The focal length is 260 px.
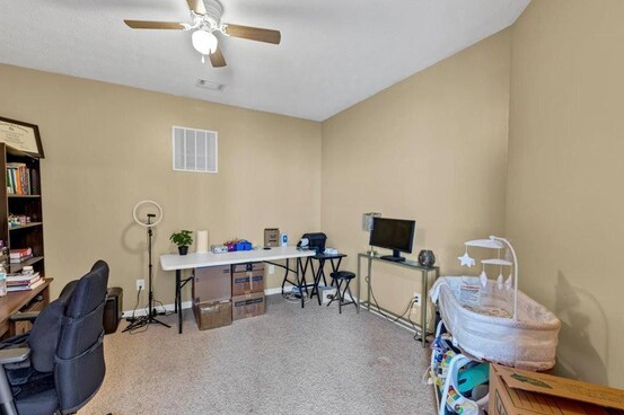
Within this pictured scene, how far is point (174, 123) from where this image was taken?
3.37 m

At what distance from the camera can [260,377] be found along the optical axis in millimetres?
2106

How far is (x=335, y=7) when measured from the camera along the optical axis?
185 centimetres

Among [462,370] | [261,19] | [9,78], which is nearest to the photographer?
[462,370]

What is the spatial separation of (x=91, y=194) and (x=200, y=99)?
1.72 meters

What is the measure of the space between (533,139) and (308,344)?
249 cm

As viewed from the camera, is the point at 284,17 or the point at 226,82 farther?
the point at 226,82

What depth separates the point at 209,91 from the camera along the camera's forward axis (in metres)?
3.26

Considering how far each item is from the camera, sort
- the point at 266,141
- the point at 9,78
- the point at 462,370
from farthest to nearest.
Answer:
the point at 266,141
the point at 9,78
the point at 462,370

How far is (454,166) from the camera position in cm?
253

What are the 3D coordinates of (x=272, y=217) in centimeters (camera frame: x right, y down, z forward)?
(-62, 15, 406)

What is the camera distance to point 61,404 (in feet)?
3.86

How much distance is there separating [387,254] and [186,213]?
2.64m

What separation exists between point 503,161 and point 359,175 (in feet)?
5.79

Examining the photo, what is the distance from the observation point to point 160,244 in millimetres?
3306

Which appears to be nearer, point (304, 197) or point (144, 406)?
point (144, 406)

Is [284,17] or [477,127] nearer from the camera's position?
[284,17]

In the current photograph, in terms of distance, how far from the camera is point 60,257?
2.83m

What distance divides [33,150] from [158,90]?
1.40 metres

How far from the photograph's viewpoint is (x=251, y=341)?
266 centimetres

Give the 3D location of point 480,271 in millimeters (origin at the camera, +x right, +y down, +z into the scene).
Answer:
(1484, 565, 2340)

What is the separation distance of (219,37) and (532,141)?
2467 millimetres

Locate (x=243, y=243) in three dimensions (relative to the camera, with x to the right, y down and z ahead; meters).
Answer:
(-0.96, 0.49, 3.64)
